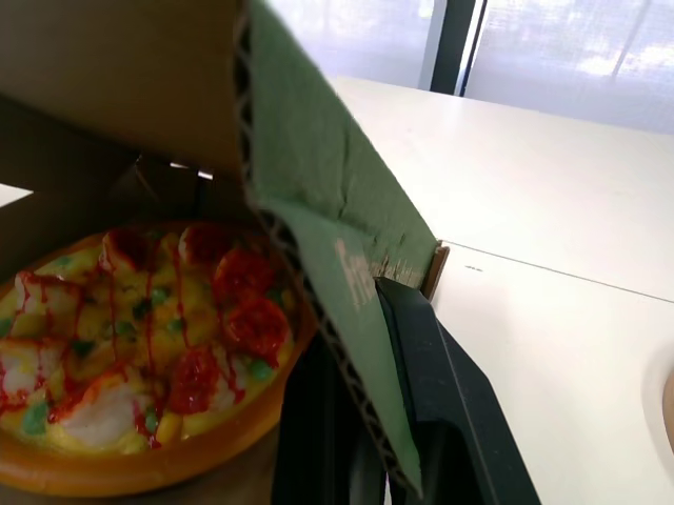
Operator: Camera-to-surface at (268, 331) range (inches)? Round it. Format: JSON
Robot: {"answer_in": 7}
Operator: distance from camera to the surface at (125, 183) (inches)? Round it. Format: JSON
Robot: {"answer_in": 10}
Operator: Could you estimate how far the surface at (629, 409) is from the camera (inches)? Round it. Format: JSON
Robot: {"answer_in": 8}
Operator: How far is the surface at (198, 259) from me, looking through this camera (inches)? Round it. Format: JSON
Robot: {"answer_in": 9}
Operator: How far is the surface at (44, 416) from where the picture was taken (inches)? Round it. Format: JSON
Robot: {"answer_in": 6}
